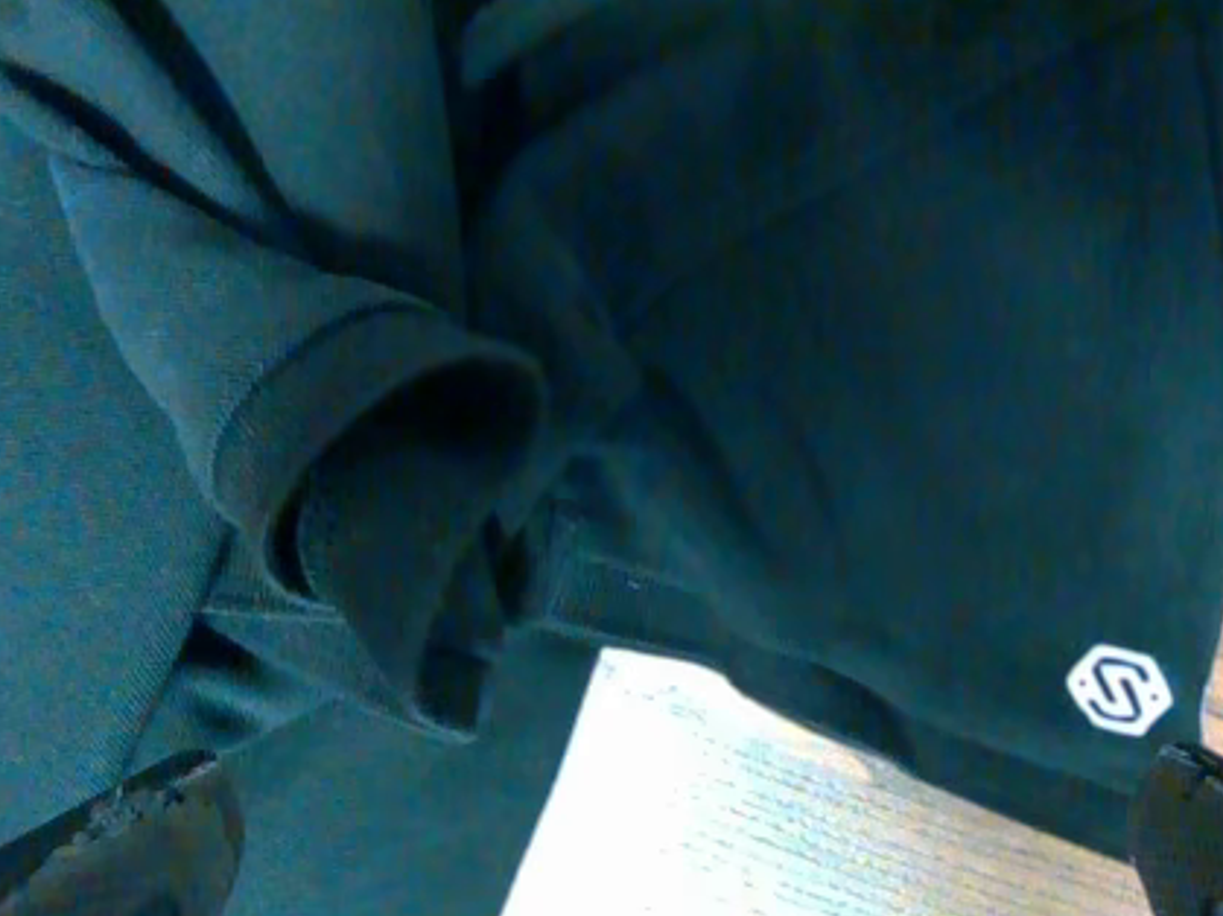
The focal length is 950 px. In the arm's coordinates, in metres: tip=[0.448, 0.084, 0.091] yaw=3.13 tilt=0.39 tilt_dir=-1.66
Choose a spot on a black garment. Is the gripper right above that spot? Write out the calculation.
Black garment: at (672, 313)
Going straight down, the gripper lands at: (669, 612)
Error right in the image ≈ -0.001 m
Error up in the image ≈ 0.057 m
Image right, in the arm's axes = (cos(yaw), sin(yaw)) = (cos(3.13), sin(3.13)) = (-1.000, 0.012)
Image up, in the arm's axes = (-sin(yaw), cos(yaw)) = (-0.012, -1.000)
Move = error right × image right + error up × image up = -0.001 × (-1.000, 0.012) + 0.057 × (-0.012, -1.000) = (0.000, -0.057) m
Goal = tip + move = (0.448, 0.084) + (0.000, -0.057) = (0.448, 0.027) m
Distance to move = √(0.000² + (-0.057)²) = 0.057 m
Lined up (within 0.02 m)? 0.057 ≥ 0.02, so no
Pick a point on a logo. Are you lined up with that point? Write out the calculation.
Logo: at (1113, 684)
Going straight down, the gripper lands at: (669, 612)
Error right in the image ≈ 0.088 m
Error up in the image ≈ -0.016 m
Image right, in the arm's axes = (cos(yaw), sin(yaw)) = (cos(3.13), sin(3.13)) = (-1.000, 0.012)
Image up, in the arm's axes = (-sin(yaw), cos(yaw)) = (-0.012, -1.000)
Move = error right × image right + error up × image up = 0.088 × (-1.000, 0.012) + (-0.016) × (-0.012, -1.000) = (-0.088, 0.017) m
Goal = tip + move = (0.448, 0.084) + (-0.088, 0.017) = (0.360, 0.101) m
Distance to move = √((-0.088)² + 0.017²) = 0.090 m
Lined up (within 0.02 m)? 0.090 ≥ 0.02, so no
